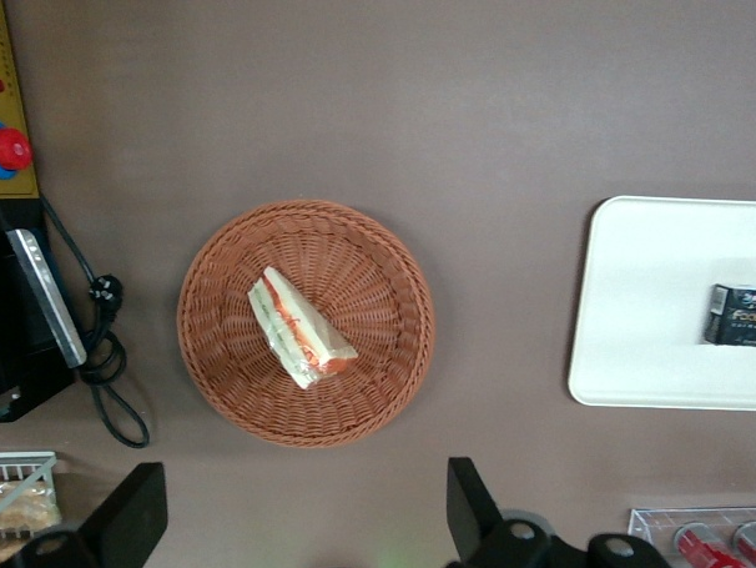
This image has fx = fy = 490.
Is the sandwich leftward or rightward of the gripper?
left

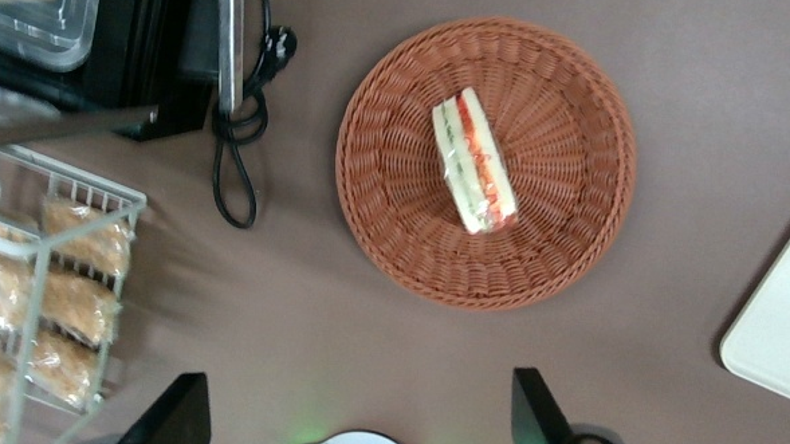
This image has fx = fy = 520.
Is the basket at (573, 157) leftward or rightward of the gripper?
right

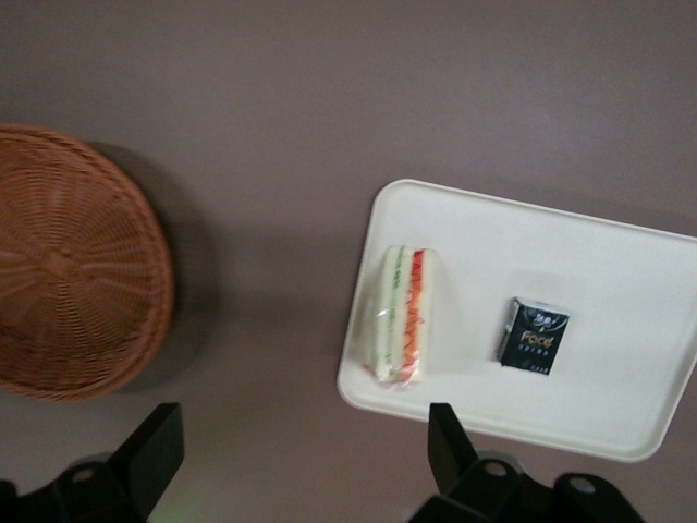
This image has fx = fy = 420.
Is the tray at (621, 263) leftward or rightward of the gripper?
right

